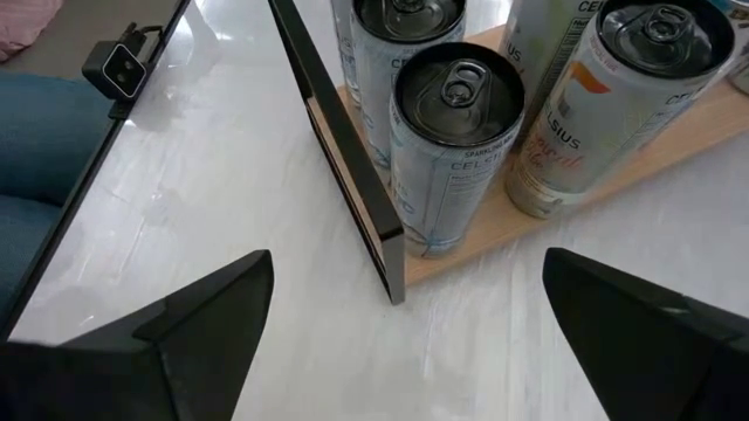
Question: The light wooden board at (716, 118), left of the hand or right of it?
Answer: Right

Question: Please tell me the depth of the can at (651, 54) as seen from the camera. Spell it out.
Answer: Sixteen centimetres

Question: Are my finger tips less than 6 centimetres off from the white canned beverage at (399, 27)?
Answer: No

Question: Vertically, in the gripper's view, how far is the can at (651, 54) from the jaws' center line? Spell it out.
Answer: Up six centimetres

Question: Point the gripper at the light wooden board at (716, 118): going by the camera picture, up or down?
Answer: Up

Question: How much left-right adjustment before the fingers are lined up with the can at (651, 54)? Spell it out.
Answer: Right eleven centimetres

